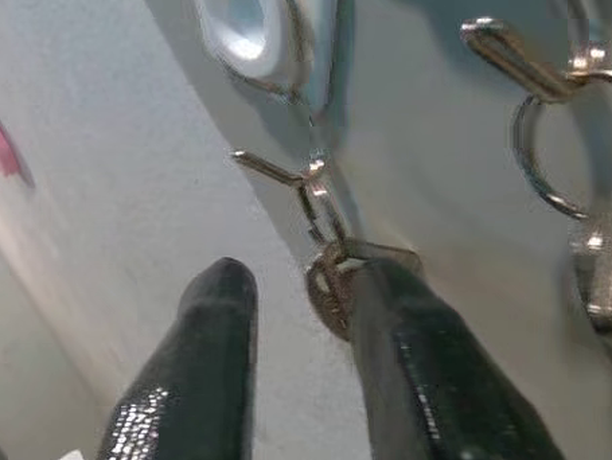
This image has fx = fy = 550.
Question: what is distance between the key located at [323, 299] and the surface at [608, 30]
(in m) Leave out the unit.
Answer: 0.093

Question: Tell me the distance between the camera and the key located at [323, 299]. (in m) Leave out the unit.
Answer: 0.144

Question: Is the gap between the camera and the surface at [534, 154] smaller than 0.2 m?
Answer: yes

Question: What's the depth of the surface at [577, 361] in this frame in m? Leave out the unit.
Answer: 0.093

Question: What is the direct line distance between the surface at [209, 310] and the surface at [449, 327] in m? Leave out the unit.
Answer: 0.035

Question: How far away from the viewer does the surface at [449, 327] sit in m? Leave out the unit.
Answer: 0.082

